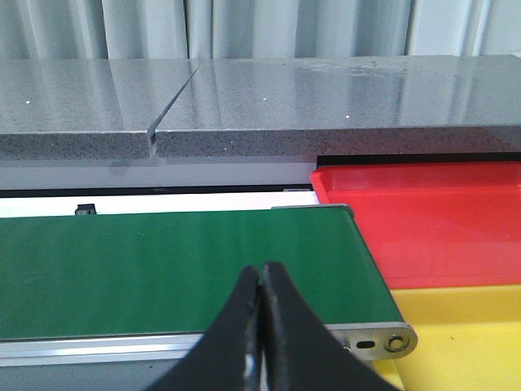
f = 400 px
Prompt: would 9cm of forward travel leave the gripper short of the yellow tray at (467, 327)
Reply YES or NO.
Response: YES.

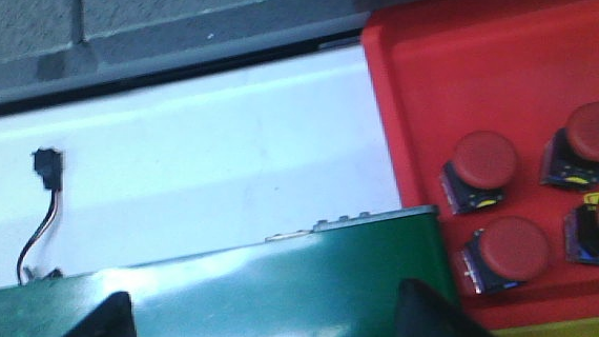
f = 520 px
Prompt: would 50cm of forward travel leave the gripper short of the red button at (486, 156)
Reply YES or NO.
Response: NO.

